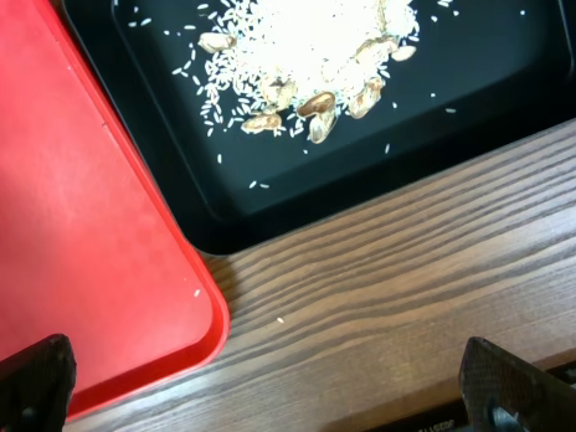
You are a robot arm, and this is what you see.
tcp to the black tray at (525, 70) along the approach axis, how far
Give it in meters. 0.189 meters
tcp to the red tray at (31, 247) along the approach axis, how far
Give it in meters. 0.191 meters
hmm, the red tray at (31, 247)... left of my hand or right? Left
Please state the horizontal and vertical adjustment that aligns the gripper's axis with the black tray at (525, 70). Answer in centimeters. 15.8 centimeters to the right, 4.6 centimeters up
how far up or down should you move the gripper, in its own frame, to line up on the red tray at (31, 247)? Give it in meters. 0.083 meters down
